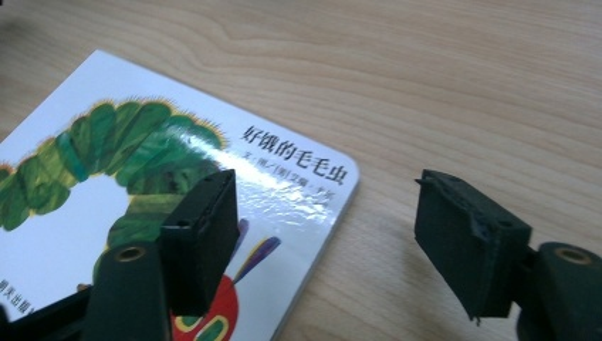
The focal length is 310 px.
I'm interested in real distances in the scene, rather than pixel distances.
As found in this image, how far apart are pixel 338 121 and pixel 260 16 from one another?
9.8 centimetres

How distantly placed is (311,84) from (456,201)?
10.8 centimetres

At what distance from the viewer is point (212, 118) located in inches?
5.87

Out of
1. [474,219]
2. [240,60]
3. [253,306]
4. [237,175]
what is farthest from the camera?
[240,60]

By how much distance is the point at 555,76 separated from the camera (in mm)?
140

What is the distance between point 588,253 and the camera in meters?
0.06

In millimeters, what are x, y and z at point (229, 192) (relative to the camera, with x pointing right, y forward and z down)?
(-20, 86, 6)

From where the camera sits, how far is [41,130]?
0.537 feet

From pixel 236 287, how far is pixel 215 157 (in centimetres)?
5.8

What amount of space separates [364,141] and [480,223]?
81 millimetres

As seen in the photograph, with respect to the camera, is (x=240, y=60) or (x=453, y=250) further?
(x=240, y=60)

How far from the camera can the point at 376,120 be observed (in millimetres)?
147

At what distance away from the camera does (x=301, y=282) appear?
4.40 inches

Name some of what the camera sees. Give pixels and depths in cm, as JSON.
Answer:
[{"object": "glossy cover", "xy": [176, 185], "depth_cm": 13.6}]

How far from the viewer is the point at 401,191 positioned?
0.13m

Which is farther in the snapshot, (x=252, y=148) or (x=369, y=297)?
(x=252, y=148)

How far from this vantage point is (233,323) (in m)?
0.11

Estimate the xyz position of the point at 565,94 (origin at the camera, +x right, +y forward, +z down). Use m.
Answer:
(0.117, 0.135, -0.033)
